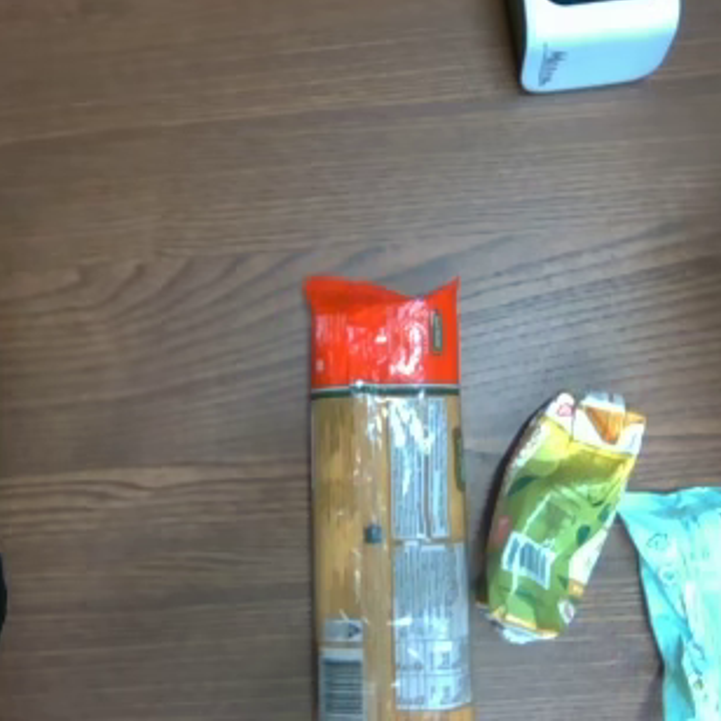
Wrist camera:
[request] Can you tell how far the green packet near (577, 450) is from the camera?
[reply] Close to 407 millimeters.
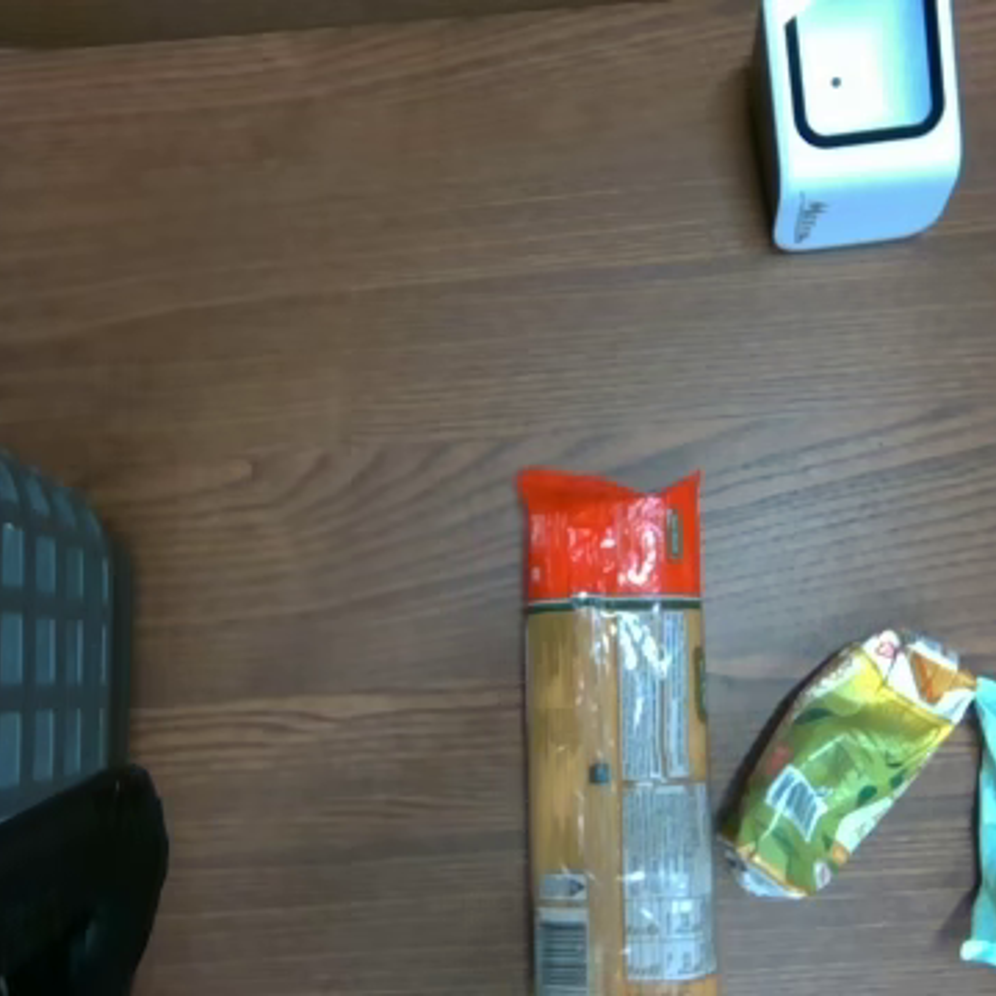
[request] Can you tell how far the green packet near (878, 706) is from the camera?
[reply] Close to 405 millimeters.
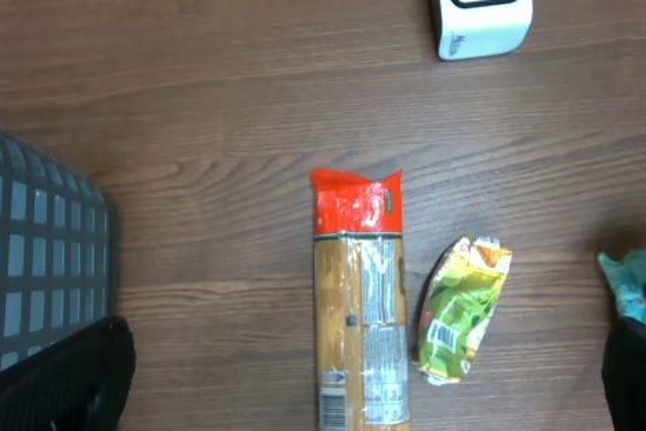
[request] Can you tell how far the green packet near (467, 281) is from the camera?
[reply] Close to 403 millimeters.
